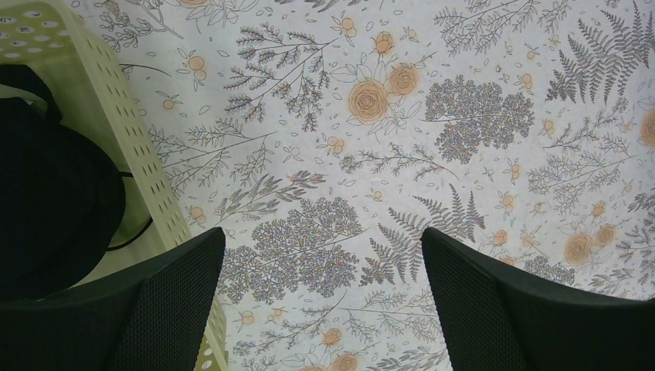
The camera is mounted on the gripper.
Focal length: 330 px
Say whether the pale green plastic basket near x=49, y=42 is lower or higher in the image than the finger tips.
The pale green plastic basket near x=49, y=42 is higher in the image.
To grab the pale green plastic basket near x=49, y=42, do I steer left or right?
Confirmed: left.
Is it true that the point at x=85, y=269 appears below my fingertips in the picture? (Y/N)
Y.
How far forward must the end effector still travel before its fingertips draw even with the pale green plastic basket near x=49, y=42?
The pale green plastic basket near x=49, y=42: 14.9 centimetres.
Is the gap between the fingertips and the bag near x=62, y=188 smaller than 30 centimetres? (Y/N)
Y
